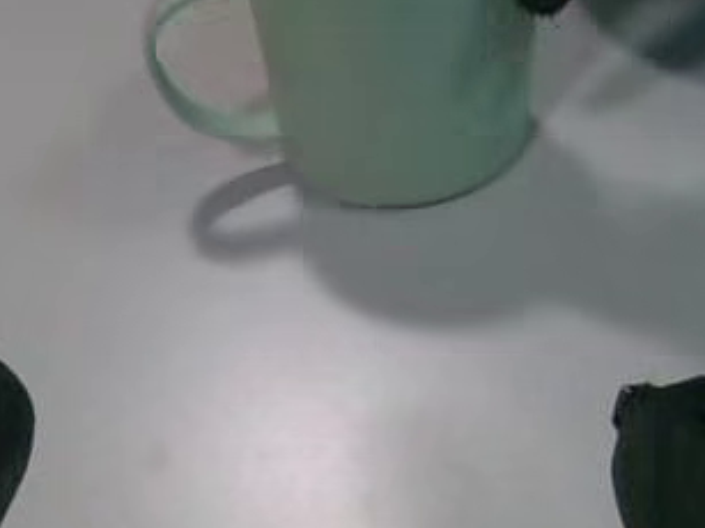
* **depth of pixel (249,221):** 29.8cm.
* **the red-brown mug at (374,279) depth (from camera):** No red-brown mug visible.
* **mug (x, y):** (391,24)
* **pixel (460,90) / pixel (357,12) distance:** 3.9cm.
